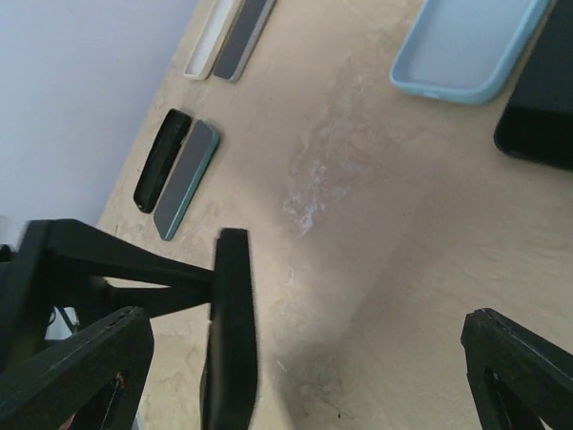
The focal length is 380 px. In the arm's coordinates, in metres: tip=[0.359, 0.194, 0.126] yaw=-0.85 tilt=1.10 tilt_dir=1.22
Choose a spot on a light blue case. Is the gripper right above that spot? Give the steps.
Light blue case: pixel (478, 19)
Where the gripper would land: (483, 350)
Gap right in the image ≈ 0.035 m
Gap up in the image ≈ 0.181 m
Image right, in the arm's axes = (cos(yaw), sin(yaw)) = (cos(-0.85), sin(-0.85)) = (0.660, -0.751)
Image up, in the arm's axes = (-sin(yaw), cos(yaw)) = (0.751, 0.660)
Move = gap right × image right + gap up × image up = 0.035 × (0.660, -0.751) + 0.181 × (0.751, 0.660) = (0.159, 0.093) m
Goal = tip + move = (0.359, 0.194) + (0.159, 0.093) = (0.518, 0.287) m
Length of the move = √(0.159² + 0.093²) = 0.184 m
Lined up (within 0.02 m)? 0.184 ≥ 0.02, so no
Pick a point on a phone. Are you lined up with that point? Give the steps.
Phone: pixel (202, 143)
Where the gripper would land: (483, 350)
Gap right in the image ≈ -0.277 m
Gap up in the image ≈ 0.236 m
Image right, in the arm's axes = (cos(yaw), sin(yaw)) = (cos(-0.85), sin(-0.85)) = (0.660, -0.751)
Image up, in the arm's axes = (-sin(yaw), cos(yaw)) = (0.751, 0.660)
Move = gap right × image right + gap up × image up = -0.277 × (0.660, -0.751) + 0.236 × (0.751, 0.660) = (-0.006, 0.364) m
Goal = tip + move = (0.359, 0.194) + (-0.006, 0.364) = (0.353, 0.558) m
Length of the move = √((-0.006)² + 0.364²) = 0.364 m
Lined up (within 0.02 m)? 0.364 ≥ 0.02, so no
